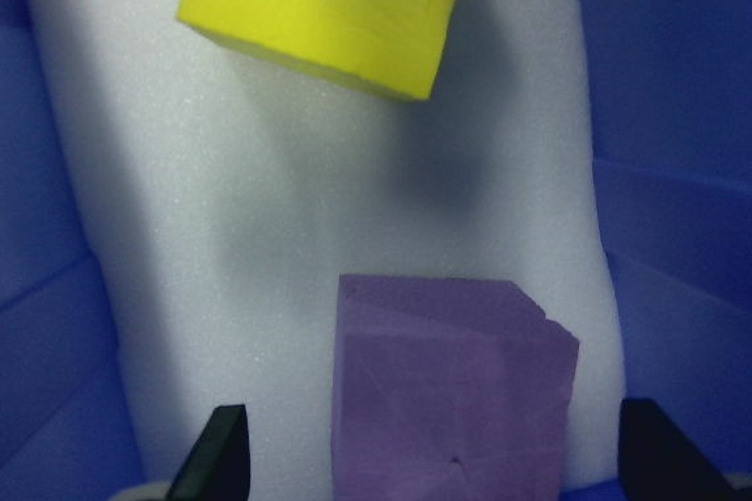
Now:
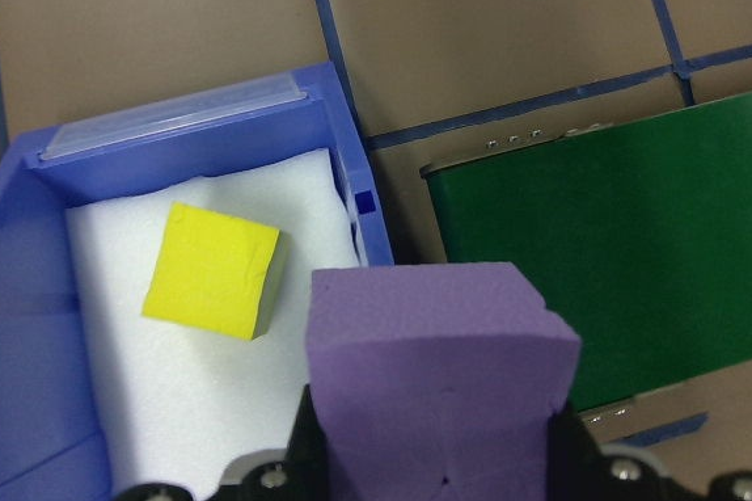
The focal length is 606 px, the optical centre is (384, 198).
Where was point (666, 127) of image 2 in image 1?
out of view
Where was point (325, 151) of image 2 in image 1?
out of view
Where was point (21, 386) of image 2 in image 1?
out of view
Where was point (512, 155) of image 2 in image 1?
out of view
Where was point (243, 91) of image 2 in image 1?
out of view
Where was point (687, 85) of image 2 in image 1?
out of view
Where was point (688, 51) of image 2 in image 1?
out of view
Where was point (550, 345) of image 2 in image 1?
moved
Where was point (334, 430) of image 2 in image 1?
moved
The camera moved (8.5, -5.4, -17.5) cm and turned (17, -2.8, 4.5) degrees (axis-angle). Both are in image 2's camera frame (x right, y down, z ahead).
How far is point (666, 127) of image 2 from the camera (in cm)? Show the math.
Match in image 1: out of view, so can't triangulate
Depth by eye ~ 36.4 cm
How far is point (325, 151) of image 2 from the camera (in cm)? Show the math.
Match in image 1: out of view, so can't triangulate
Depth by eye ~ 39.4 cm
